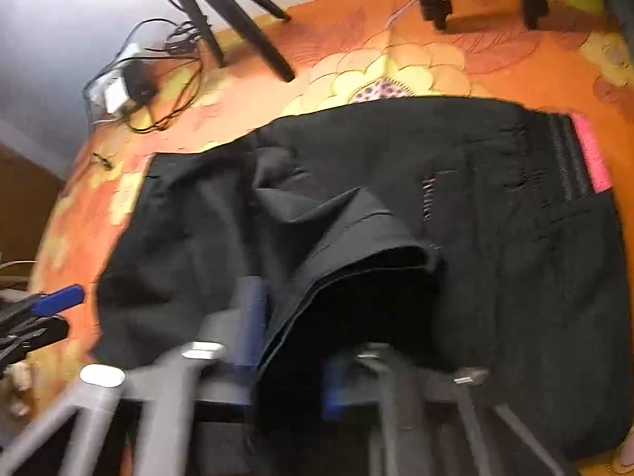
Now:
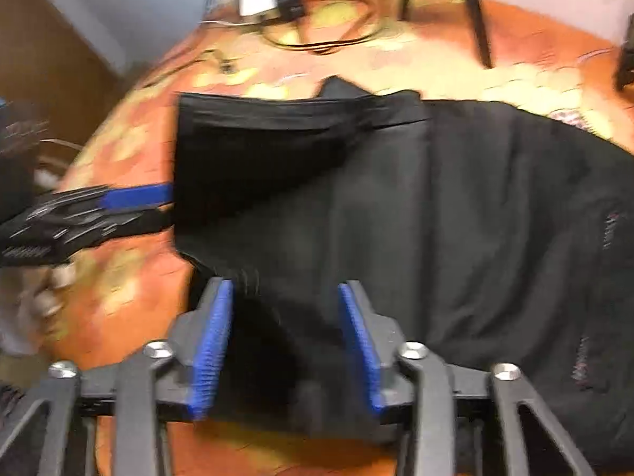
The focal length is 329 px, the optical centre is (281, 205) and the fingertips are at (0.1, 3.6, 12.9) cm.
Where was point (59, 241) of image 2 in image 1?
out of view
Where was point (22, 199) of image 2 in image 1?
out of view
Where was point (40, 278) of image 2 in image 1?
[4, 386]
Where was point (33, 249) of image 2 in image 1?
out of view
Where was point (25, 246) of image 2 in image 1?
out of view
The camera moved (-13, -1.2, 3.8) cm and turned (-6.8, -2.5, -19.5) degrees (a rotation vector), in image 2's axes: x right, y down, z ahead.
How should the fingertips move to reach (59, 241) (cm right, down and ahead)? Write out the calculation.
In image 1: out of view, so can't triangulate
Depth by eye ~ 16.2 cm
Right of the camera ~ -13.2 cm
Down from the camera ~ 2.2 cm
From the fingertips = (right, down, depth) - fingertips = (-13.2, 2.2, 16.2) - (0.1, 3.6, 12.9) = (-13.3, -1.4, 3.3) cm
Between the fingers? no
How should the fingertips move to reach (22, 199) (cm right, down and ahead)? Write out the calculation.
In image 1: out of view, so can't triangulate
Depth by eye ~ 18.3 cm
Right of the camera ~ -18.7 cm
Down from the camera ~ -0.4 cm
From the fingertips = (right, down, depth) - fingertips = (-18.7, -0.4, 18.3) - (0.1, 3.6, 12.9) = (-18.8, -4.0, 5.4) cm
Between the fingers? no
